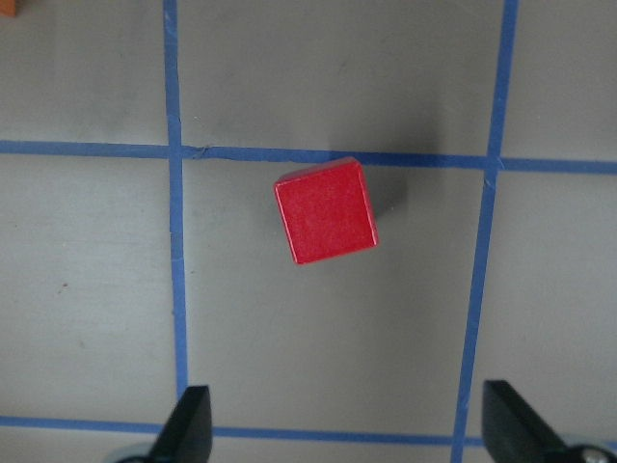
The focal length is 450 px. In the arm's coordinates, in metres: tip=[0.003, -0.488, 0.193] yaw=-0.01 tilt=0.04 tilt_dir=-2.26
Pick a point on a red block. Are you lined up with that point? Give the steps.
Red block: at (324, 203)
Spot straight below the gripper: (332, 268)
Gap right in the image ≈ -0.006 m
Gap up in the image ≈ 0.060 m
Image right, in the arm's axes = (cos(yaw), sin(yaw)) = (cos(-0.01), sin(-0.01)) = (1.000, -0.010)
Image up, in the arm's axes = (-sin(yaw), cos(yaw)) = (0.010, 1.000)
Move = gap right · image right + gap up · image up = -0.006 · (1.000, -0.010) + 0.060 · (0.010, 1.000) = (-0.005, 0.060) m
New position = tip + move = (0.003, -0.488) + (-0.005, 0.060) = (-0.002, -0.428) m
Distance to move = √((-0.005)² + 0.060²) = 0.060 m
Lined up (within 0.02 m)? 0.060 ≥ 0.02, so no
